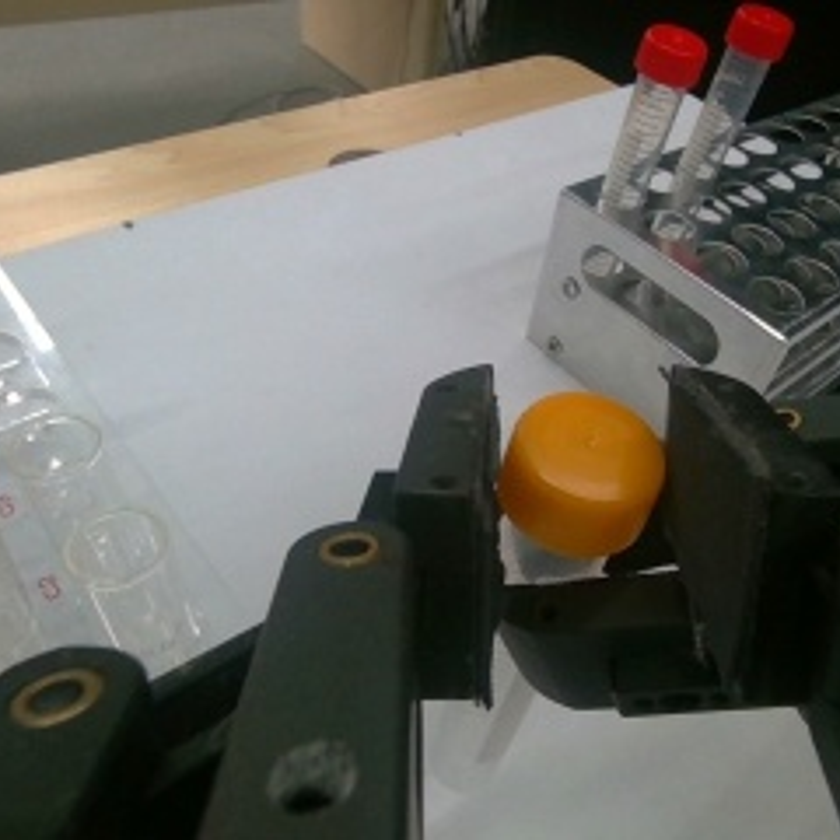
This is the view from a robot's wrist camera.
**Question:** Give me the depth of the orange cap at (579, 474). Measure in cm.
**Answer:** 9.6 cm

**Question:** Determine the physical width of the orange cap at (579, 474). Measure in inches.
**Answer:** 0.8 in

